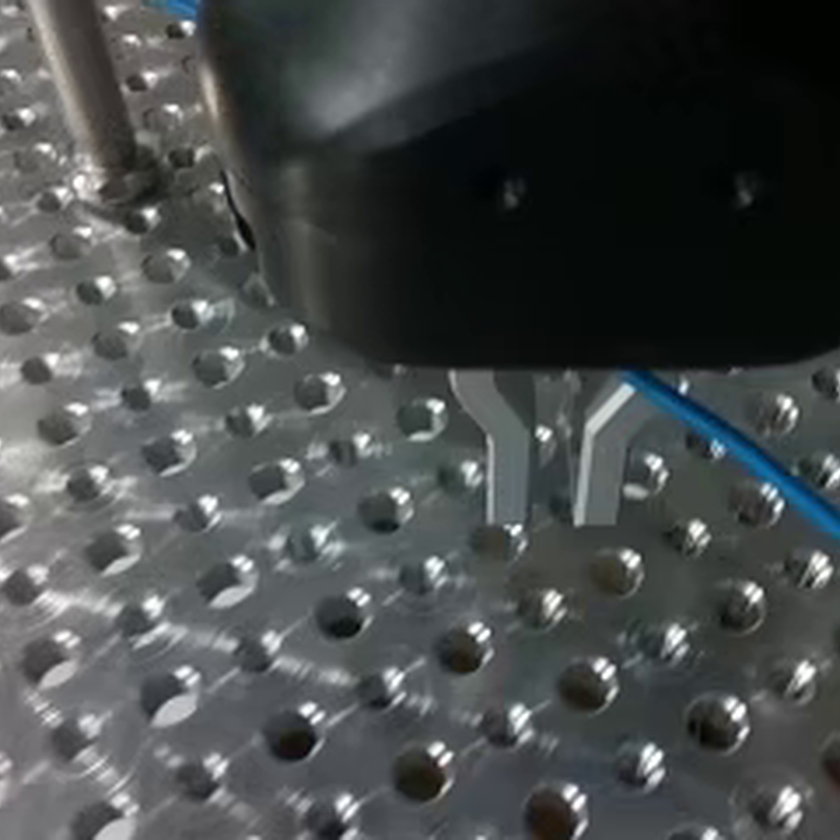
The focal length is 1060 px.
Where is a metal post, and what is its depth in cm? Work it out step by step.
Location: (82, 82)
Endpoints: (63, 105), (117, 88)
Size in the image = √((117 - 63)² + (105 - 88)²) = 57 px
Actual size ≈ 1.1 cm
Depth = focal length × actual size / size in the image = 1060 × 1.1 / 57 = 20.5 cm
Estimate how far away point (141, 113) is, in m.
0.237
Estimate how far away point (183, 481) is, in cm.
18.5
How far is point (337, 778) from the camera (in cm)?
15.6
